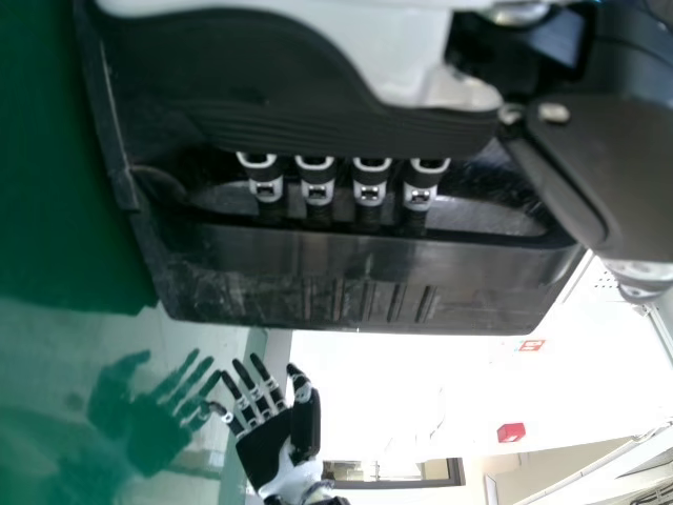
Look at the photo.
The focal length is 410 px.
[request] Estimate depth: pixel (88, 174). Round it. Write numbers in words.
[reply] Seventeen centimetres
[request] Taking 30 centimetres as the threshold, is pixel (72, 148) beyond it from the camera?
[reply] No
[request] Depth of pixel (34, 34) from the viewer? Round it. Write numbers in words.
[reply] Twelve centimetres
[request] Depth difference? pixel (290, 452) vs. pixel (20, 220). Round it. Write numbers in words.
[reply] Twenty-two centimetres
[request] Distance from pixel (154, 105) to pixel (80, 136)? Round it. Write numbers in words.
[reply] Five centimetres
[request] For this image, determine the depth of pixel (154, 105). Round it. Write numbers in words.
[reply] Fifteen centimetres
